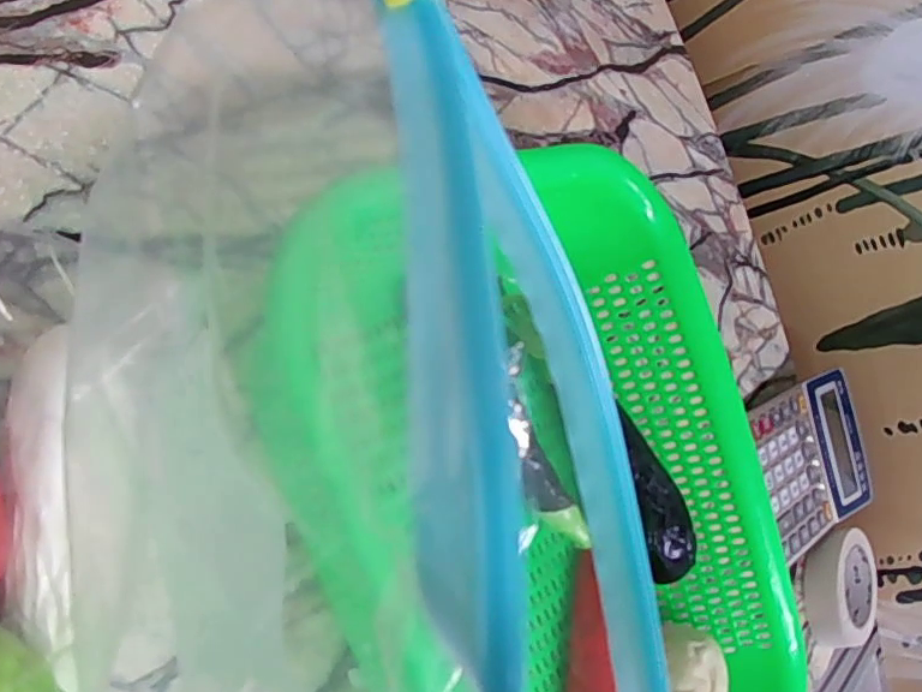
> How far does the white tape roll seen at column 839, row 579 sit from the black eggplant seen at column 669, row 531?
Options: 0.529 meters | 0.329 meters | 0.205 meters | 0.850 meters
0.329 meters
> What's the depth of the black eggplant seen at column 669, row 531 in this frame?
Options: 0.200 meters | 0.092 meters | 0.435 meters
0.435 meters
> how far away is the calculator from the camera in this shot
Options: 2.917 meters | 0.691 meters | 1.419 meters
0.691 meters
